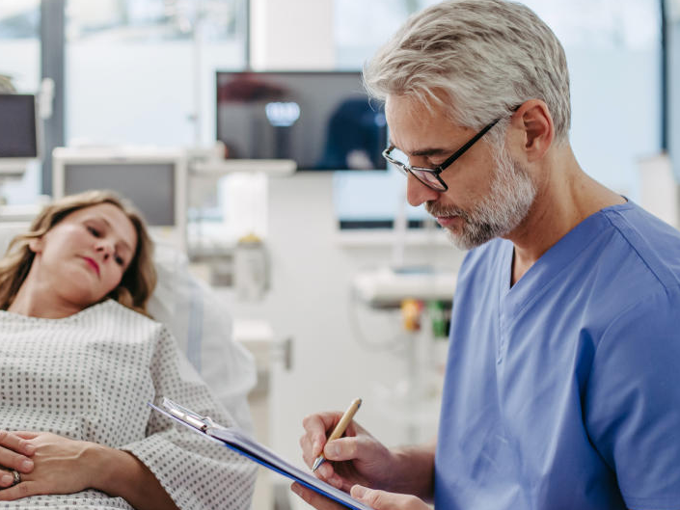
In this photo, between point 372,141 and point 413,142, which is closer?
point 413,142

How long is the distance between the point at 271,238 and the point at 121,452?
2037 millimetres

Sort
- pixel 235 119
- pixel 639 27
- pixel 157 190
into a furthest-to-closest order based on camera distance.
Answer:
1. pixel 639 27
2. pixel 235 119
3. pixel 157 190

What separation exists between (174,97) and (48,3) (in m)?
0.65

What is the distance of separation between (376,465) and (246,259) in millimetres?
1758

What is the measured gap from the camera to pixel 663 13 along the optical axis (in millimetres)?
3857

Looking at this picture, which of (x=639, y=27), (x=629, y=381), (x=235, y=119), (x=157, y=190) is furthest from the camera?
(x=639, y=27)

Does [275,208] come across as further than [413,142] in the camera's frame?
Yes

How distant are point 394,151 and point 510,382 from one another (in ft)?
1.26

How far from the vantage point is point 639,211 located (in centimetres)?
110

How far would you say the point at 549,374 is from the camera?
41.9 inches

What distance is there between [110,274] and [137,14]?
2219 millimetres

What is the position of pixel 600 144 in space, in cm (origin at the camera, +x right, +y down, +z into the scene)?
(127, -54, 387)

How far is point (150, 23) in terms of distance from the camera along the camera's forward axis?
3.57m

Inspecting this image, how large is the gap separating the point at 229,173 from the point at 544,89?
1.64 m

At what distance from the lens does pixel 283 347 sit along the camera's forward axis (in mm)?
2432

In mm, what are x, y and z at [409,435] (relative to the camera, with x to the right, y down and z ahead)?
(276, 716, 3122)

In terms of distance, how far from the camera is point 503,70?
1.02 m

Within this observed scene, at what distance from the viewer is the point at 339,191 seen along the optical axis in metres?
3.52

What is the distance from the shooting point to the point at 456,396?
1306mm

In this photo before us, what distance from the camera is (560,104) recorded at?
108cm

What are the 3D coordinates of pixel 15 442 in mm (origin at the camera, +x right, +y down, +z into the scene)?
(-509, 294, 1237)
